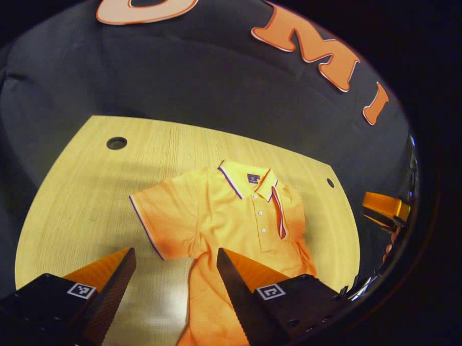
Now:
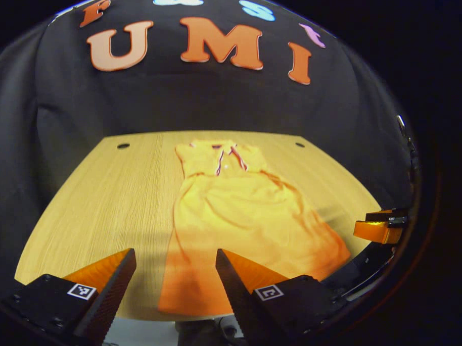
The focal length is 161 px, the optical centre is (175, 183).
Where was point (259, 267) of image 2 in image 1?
on the gripper
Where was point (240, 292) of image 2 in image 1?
on the gripper
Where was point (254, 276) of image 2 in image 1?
on the gripper
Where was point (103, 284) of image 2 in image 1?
on the gripper
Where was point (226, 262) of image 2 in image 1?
on the gripper
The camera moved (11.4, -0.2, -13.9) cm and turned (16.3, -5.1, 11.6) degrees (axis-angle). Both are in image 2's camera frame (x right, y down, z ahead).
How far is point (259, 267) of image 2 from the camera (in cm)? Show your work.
In image 1: it moves with the camera, so can't triangulate
Estimated depth ≈ 9.4 cm
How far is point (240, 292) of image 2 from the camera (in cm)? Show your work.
In image 1: it moves with the camera, so can't triangulate
Estimated depth ≈ 7.2 cm
